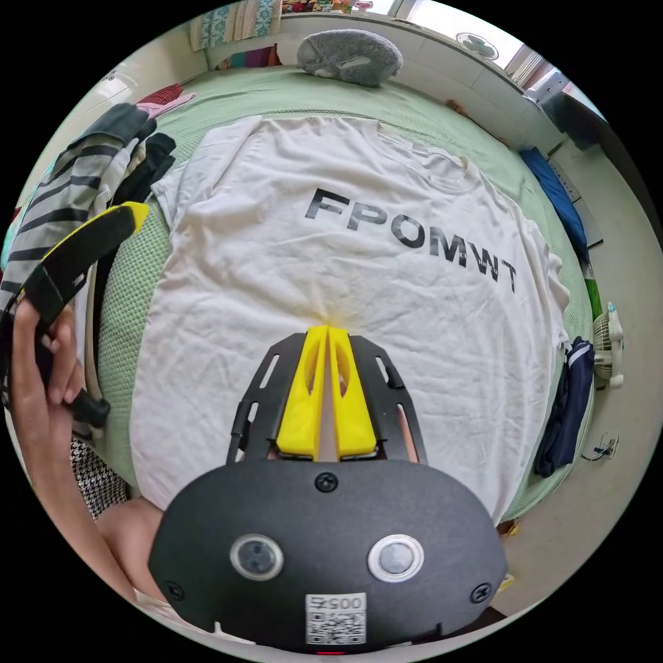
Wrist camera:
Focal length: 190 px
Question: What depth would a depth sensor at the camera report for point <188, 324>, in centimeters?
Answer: around 13.8 cm

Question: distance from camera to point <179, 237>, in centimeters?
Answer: around 12.8 cm

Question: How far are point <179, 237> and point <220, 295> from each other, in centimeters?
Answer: around 7.3 cm

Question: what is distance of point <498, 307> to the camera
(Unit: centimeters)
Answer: around 16.5 cm

